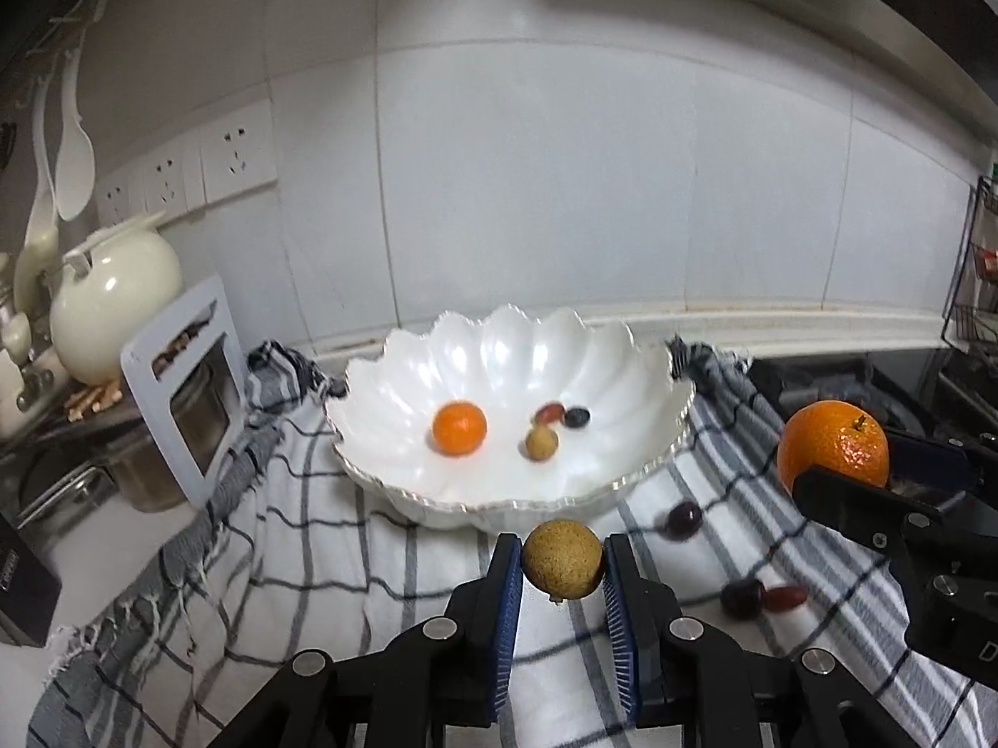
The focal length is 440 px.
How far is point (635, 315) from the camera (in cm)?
50.5
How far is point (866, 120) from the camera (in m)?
0.39
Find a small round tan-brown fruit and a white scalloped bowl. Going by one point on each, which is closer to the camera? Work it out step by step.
Small round tan-brown fruit: at (560, 549), depth ≈ 10.9 cm
White scalloped bowl: at (509, 363), depth ≈ 43.9 cm
Comparison: 10.9 < 43.9
Closer: small round tan-brown fruit
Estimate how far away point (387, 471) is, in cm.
30.4
